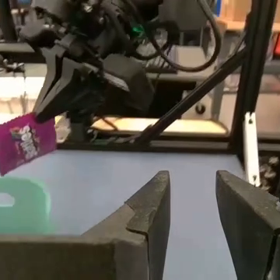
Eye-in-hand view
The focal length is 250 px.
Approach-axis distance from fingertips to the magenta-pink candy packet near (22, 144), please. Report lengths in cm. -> 16.2 centimeters
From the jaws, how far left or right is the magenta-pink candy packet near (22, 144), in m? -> 0.173 meters to the left
